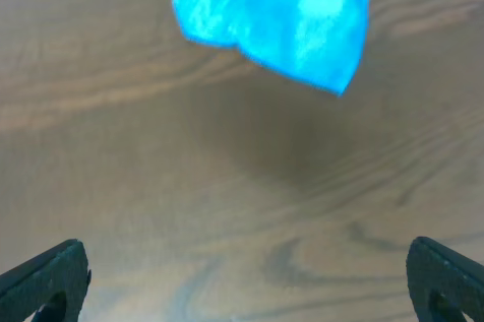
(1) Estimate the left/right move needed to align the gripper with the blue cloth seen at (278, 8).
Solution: right by 3.8 cm
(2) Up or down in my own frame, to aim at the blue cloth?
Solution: up
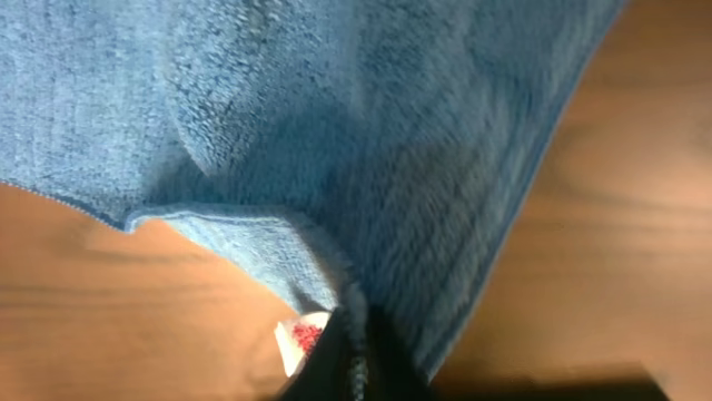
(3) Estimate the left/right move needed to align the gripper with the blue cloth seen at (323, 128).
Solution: left by 1.3 cm
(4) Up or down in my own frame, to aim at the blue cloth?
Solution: up
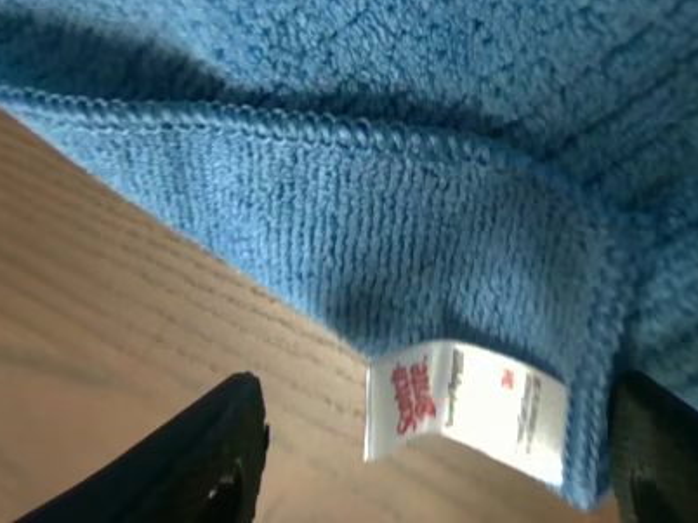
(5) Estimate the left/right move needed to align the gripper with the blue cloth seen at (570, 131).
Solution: right by 2.2 cm
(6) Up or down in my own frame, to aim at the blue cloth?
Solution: up
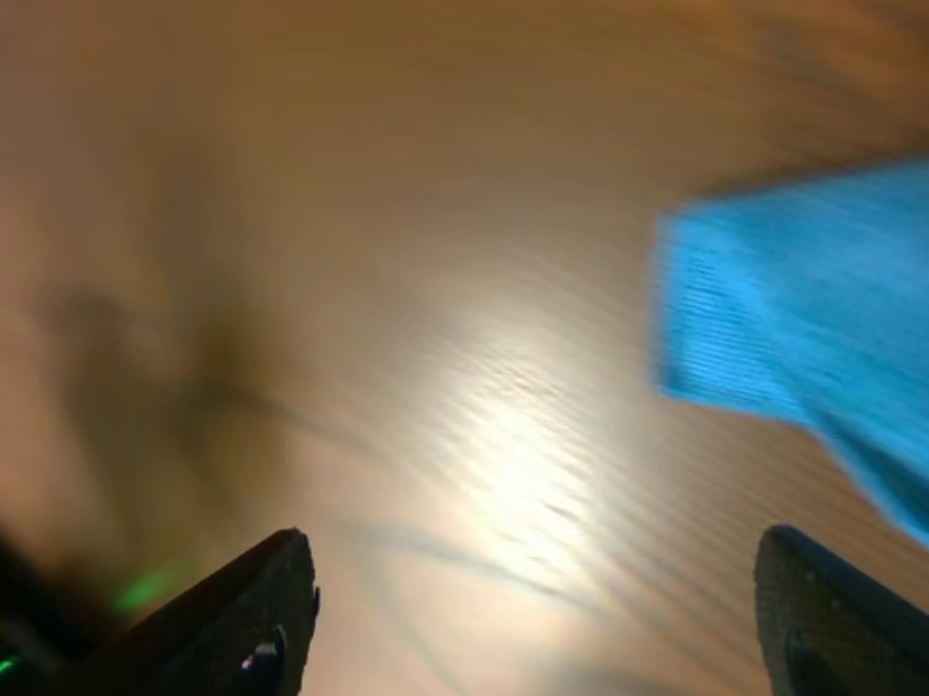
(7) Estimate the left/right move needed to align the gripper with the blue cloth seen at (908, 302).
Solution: right by 10.2 cm
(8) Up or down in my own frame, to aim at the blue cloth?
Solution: up
